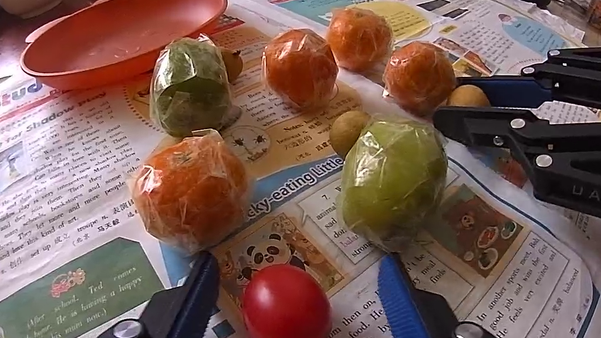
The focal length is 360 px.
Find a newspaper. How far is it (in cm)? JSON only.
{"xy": [18, 236], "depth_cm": 12.7}
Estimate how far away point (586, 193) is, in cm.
10.3
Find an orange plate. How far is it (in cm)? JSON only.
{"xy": [109, 43], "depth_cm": 24.5}
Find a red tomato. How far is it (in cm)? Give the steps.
Position in the image: (285, 310)
Endpoints: (245, 324), (326, 297)
Size in the image = sqrt((326 - 245)^2 + (324 - 297)^2) = 85 px
Real size ≈ 2.4 cm
Distance from the camera = focal length * real size / size in the image = 360 * 2.4 / 85 = 10.2 cm
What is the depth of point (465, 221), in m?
0.145
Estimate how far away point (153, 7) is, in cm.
26.6
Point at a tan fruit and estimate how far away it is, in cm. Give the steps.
Position in the image: (347, 127)
Endpoints: (332, 149), (358, 110)
Size in the image = sqrt((358 - 332)^2 + (149 - 110)^2) = 47 px
Real size ≈ 2.1 cm
Distance from the camera = focal length * real size / size in the image = 360 * 2.1 / 47 = 16.1 cm
